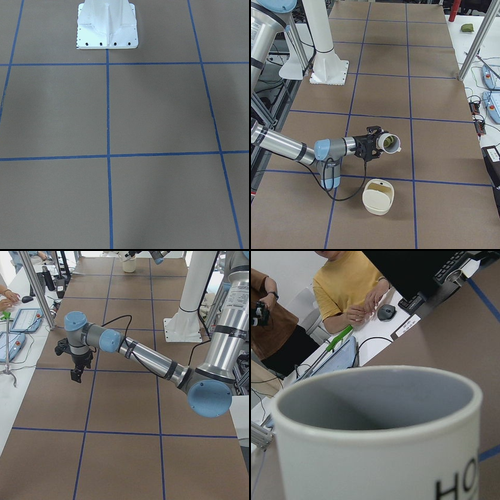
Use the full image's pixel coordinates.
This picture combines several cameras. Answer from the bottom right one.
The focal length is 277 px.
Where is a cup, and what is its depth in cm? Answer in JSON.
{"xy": [369, 451], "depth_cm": 8.0}
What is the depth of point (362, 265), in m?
1.441
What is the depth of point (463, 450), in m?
0.090
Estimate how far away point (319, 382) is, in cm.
14.3
